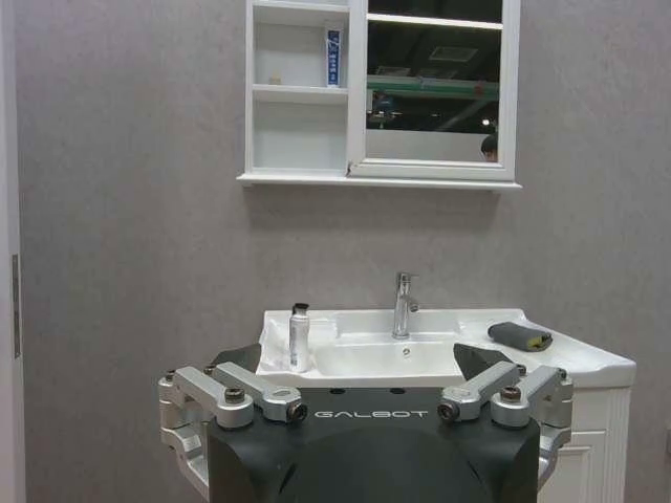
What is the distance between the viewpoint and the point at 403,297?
46.94 inches

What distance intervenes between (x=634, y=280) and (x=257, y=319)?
124.1cm

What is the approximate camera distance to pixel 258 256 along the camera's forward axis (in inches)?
48.78

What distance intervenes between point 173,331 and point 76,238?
1.277 ft

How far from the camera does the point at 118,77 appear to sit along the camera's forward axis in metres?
1.174

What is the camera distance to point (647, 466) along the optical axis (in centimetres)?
140.7

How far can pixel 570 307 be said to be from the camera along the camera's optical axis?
1.347 metres

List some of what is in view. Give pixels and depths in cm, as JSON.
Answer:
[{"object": "blue-and-white tube", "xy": [331, 57], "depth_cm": 117.1}, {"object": "small dark-capped bottle", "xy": [300, 339], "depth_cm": 90.2}, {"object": "dark grey towel", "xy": [519, 336], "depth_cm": 110.6}, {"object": "cabinet", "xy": [300, 136], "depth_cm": 122.2}]

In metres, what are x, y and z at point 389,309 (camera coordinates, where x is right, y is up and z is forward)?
(0.163, -0.163, 1.279)

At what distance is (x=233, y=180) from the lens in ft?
3.989

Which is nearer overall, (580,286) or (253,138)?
(253,138)

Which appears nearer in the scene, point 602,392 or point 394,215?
point 602,392

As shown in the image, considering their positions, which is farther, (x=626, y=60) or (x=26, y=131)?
(x=626, y=60)

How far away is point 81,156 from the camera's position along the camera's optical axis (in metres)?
1.179

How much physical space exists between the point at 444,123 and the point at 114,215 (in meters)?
0.989

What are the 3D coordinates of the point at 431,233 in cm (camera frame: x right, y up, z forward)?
(29.4, 7.4, 128.3)

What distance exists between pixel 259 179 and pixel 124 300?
0.551 meters

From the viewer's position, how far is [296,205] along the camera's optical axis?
123.8 cm
